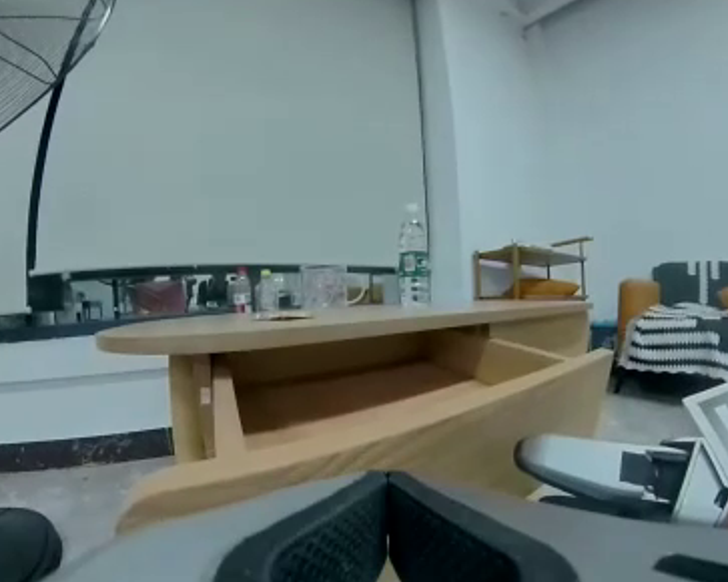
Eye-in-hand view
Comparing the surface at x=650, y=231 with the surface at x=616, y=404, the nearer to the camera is the surface at x=616, y=404.
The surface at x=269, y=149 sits 4.0 ft from the camera.
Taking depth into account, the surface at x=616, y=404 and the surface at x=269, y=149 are 6.1 ft apart.
